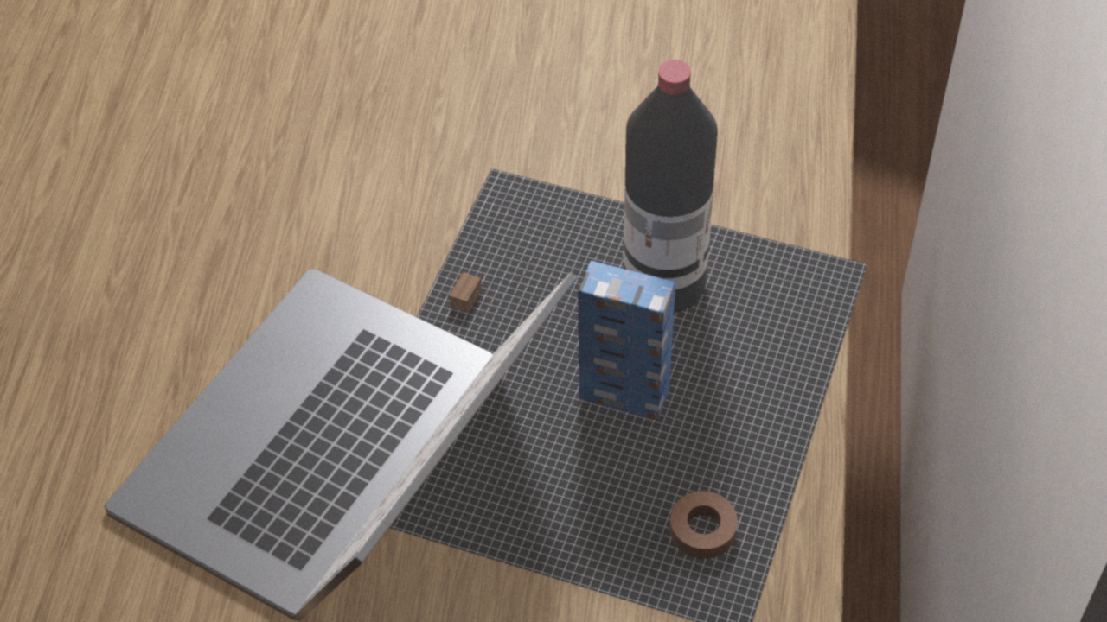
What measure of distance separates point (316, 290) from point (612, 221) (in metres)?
0.329

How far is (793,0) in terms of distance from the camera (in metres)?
2.160

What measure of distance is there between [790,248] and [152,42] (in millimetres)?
801

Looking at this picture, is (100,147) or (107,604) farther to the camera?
(100,147)

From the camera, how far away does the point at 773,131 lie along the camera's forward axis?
2029mm

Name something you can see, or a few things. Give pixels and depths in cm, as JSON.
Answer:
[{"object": "bottle", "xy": [670, 185], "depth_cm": 171.4}]

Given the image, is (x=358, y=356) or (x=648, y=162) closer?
(x=648, y=162)

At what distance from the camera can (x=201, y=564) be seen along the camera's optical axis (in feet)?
5.543

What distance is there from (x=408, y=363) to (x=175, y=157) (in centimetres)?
40.9

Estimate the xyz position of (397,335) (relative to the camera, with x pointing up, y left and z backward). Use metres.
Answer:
(-0.025, 0.161, -1.848)

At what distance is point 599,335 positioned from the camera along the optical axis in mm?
1712

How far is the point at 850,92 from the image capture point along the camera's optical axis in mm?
2064

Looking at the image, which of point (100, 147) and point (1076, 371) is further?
point (100, 147)

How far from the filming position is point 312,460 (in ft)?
5.760

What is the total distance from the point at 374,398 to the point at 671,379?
0.988ft

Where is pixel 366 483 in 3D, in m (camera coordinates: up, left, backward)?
(-0.167, 0.181, -1.738)

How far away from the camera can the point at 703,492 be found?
1.717 metres

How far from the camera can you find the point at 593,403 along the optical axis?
180.6 centimetres
